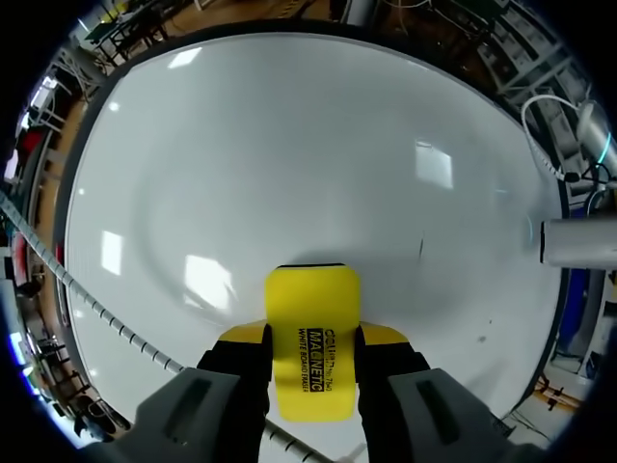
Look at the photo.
What's the z-distance of the eraser at pixel (310, 319) from the camera? Roughly is fine.
0.09 m.
Find the distance between the point at (158, 242) and the camera. Roughly is fine.
0.13 m.
Distance of the point at (454, 254) from the lens? Roughly is fine.
0.15 m.
depth from camera for the point at (406, 124)
Roughly is fine.
0.15 m.
Looking at this photo, what's the depth of the point at (461, 316)? Roughly is fine.
0.14 m.
Find the distance between the point at (167, 238) and the camera. Roughly is fine.
0.14 m.
Distance of the point at (193, 274) from the lens? Roughly is fine.
0.13 m.
